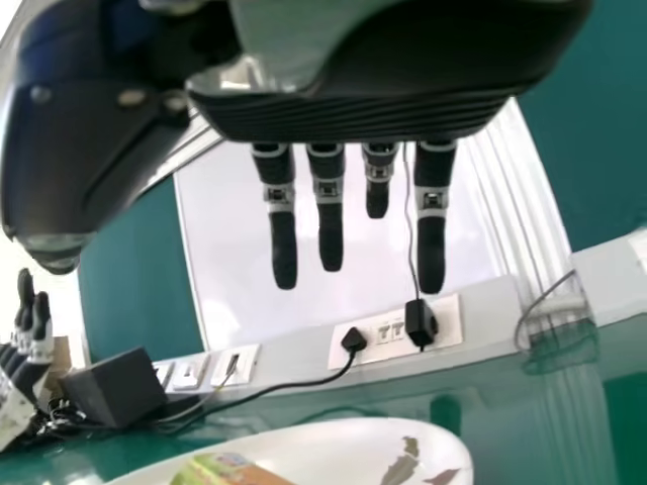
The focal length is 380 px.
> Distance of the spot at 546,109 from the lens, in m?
0.520 metres
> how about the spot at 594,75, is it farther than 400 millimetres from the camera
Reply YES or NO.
YES
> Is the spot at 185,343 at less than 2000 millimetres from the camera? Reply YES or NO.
YES
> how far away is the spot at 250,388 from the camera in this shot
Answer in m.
0.637 metres
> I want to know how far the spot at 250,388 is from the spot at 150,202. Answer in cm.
59.6 centimetres
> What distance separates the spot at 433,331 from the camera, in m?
0.503 metres
